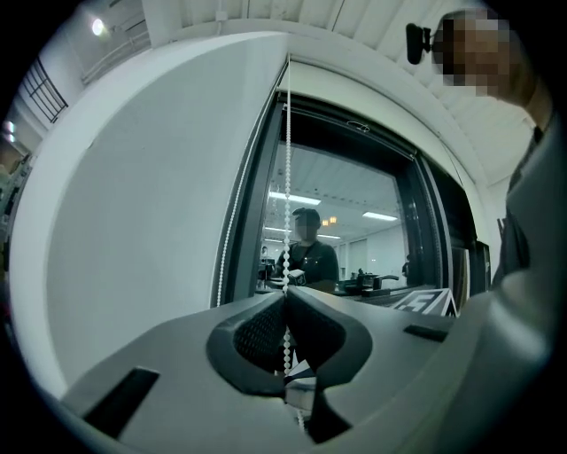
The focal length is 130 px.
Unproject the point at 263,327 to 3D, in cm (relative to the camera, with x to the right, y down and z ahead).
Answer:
(-1.3, 6.5, 7.3)

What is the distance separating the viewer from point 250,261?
0.891 feet

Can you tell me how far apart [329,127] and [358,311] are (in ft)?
2.141

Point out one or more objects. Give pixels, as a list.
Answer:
- bead chain [288, 178]

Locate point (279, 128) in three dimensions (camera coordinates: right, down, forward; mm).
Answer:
(-16, -333, 394)

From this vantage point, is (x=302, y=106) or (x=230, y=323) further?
(x=302, y=106)

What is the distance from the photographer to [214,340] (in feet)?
0.137

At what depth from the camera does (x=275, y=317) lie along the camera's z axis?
0.088 meters

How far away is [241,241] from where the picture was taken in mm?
277

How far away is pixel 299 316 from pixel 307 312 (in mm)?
12

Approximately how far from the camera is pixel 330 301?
0.078m

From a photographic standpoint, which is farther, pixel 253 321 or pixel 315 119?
pixel 315 119

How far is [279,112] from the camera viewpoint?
0.409m

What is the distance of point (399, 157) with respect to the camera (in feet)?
1.769

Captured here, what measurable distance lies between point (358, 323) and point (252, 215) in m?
0.277

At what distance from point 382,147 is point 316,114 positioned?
36.6 cm

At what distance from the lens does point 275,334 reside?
0.086 metres

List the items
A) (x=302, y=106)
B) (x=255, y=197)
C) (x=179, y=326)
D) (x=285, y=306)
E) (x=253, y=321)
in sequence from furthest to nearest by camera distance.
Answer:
(x=302, y=106)
(x=255, y=197)
(x=285, y=306)
(x=253, y=321)
(x=179, y=326)
